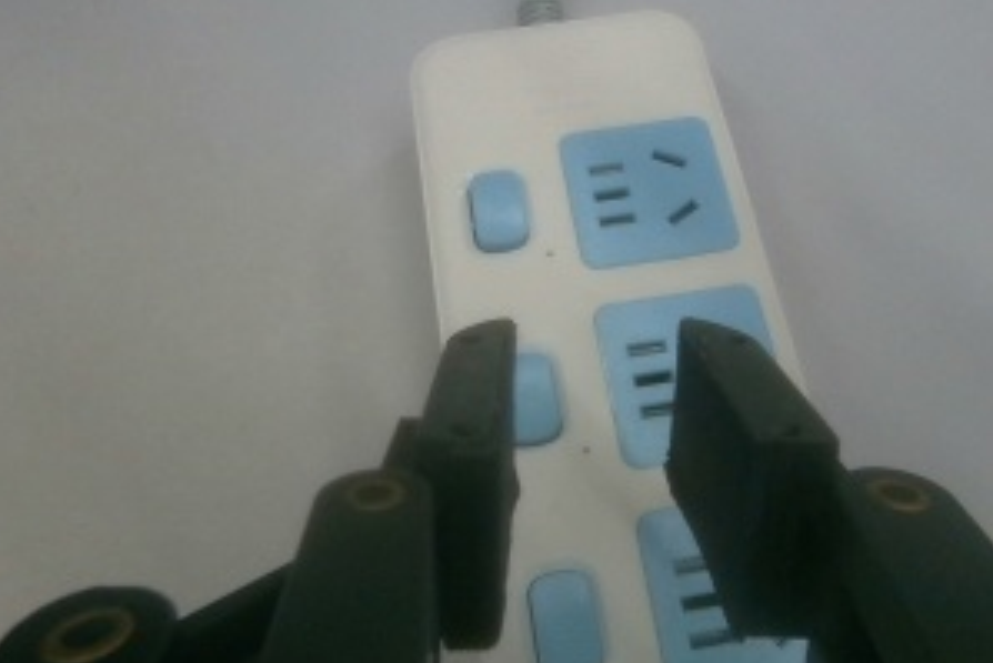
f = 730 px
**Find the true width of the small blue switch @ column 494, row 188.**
It's about 1.1 cm across.

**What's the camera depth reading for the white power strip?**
Depth: 15.7 cm.

